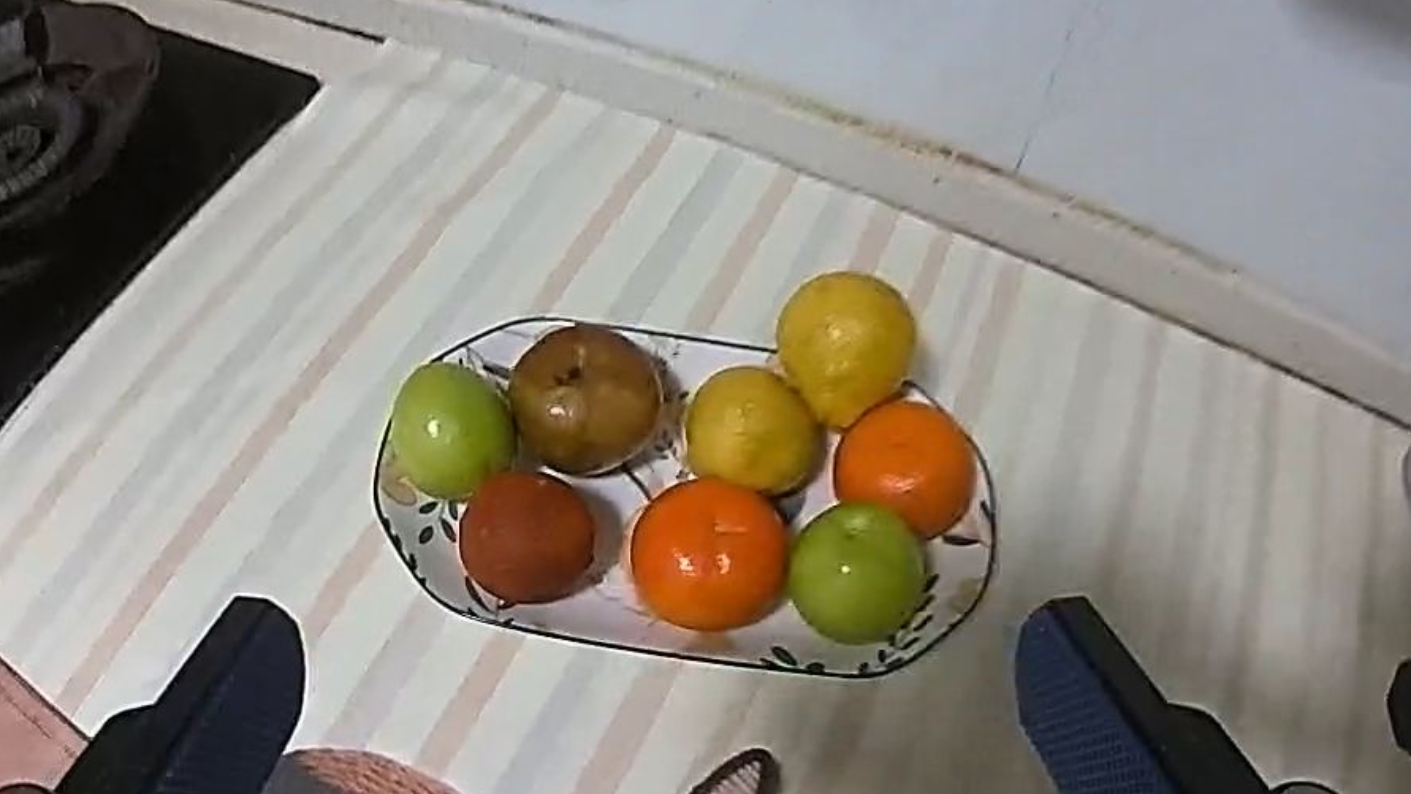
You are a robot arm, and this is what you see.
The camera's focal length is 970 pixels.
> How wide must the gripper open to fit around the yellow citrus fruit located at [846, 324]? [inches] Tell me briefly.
Looks like 2.4 inches.
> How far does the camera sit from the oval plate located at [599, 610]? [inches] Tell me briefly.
15.6 inches from the camera.
